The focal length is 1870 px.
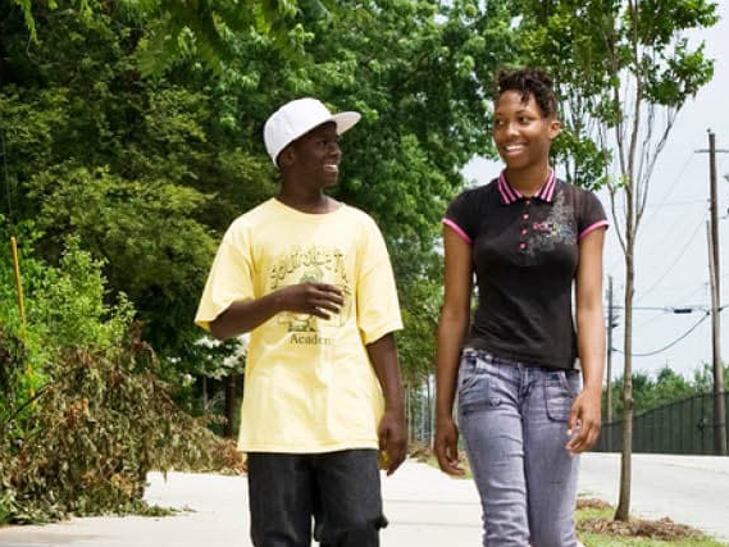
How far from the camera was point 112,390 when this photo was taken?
1537 cm

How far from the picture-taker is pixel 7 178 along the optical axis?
3060 centimetres

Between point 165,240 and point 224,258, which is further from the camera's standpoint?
point 165,240

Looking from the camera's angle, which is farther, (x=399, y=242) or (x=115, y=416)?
(x=399, y=242)

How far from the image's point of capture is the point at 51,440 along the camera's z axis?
15.1m

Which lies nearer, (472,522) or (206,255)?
(472,522)

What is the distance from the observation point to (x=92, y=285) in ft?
81.0

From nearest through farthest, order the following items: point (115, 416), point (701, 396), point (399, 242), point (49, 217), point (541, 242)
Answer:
1. point (541, 242)
2. point (115, 416)
3. point (49, 217)
4. point (399, 242)
5. point (701, 396)

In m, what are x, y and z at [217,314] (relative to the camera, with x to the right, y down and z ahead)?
(-0.49, 0.14, 6.16)

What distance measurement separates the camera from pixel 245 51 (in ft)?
99.0

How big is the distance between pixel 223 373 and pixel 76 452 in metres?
22.1

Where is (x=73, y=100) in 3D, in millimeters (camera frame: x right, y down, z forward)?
(-4979, -2959, 32015)

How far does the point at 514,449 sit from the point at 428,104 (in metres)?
29.3

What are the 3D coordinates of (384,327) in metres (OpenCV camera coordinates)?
(0.07, 0.18, 6.26)

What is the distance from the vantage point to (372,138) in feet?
114

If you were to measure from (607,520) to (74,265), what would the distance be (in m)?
11.1

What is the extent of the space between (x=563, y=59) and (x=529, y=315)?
11732mm

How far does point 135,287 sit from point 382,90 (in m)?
6.24

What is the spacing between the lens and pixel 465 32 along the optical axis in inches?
1362

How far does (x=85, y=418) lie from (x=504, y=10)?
70.4 ft

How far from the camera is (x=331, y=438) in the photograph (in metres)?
6.14

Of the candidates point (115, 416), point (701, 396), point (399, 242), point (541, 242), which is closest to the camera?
point (541, 242)

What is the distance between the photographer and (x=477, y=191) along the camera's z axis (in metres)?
6.31
